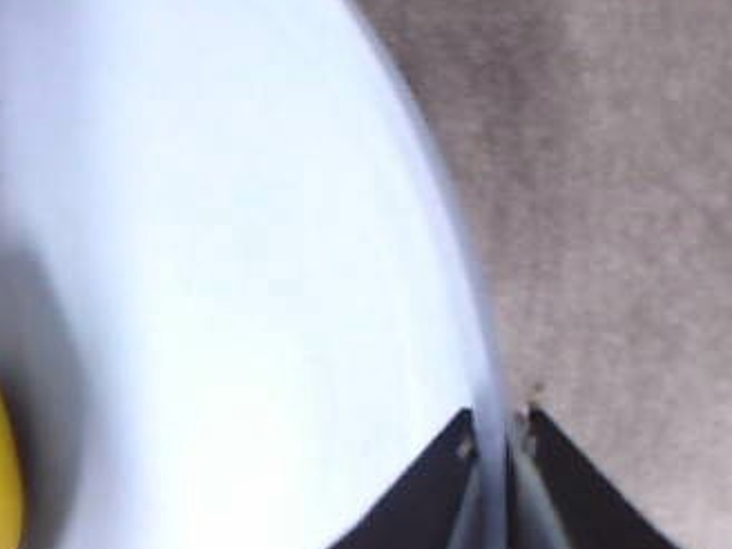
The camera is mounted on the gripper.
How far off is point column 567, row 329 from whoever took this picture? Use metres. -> roughly 0.229 metres
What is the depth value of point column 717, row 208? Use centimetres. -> roughly 20.8 centimetres
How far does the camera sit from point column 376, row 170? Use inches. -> roughly 6.0 inches
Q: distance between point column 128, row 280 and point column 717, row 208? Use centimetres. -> roughly 12.1 centimetres
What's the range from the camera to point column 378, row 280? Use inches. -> roughly 6.2 inches
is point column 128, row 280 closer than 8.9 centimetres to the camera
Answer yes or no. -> no
